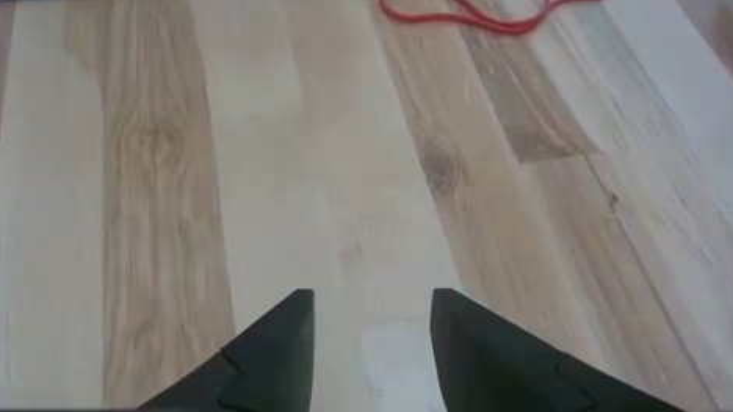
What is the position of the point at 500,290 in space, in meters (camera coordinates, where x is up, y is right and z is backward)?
(-0.033, 0.052, -0.200)

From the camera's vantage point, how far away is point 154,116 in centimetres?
22.2

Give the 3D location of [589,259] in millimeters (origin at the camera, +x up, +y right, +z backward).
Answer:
(-22, 90, -212)

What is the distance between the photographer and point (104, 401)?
162 millimetres

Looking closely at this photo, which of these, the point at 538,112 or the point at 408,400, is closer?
the point at 408,400

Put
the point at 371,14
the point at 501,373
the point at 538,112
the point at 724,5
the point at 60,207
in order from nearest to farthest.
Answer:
1. the point at 501,373
2. the point at 60,207
3. the point at 538,112
4. the point at 371,14
5. the point at 724,5

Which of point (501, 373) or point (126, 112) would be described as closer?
point (501, 373)

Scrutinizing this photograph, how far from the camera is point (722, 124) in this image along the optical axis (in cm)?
25.9

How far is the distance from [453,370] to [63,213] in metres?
0.172

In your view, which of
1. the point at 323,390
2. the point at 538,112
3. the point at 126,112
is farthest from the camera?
the point at 538,112

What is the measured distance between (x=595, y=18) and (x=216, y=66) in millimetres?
205

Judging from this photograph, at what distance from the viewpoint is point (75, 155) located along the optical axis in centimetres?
20.7

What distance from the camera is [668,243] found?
8.68 inches

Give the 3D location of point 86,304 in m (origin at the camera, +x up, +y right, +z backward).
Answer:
(-0.036, -0.102, -0.177)

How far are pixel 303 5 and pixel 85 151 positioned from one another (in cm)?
13.3

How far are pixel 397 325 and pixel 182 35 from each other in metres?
0.175

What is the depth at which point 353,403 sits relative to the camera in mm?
173

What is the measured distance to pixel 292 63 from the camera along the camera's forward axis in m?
0.246

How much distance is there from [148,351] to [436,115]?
159 millimetres

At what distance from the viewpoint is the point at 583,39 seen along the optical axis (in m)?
0.278

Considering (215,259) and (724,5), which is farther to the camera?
(724,5)

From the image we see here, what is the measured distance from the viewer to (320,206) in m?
0.209

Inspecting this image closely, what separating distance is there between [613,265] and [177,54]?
8.54 inches
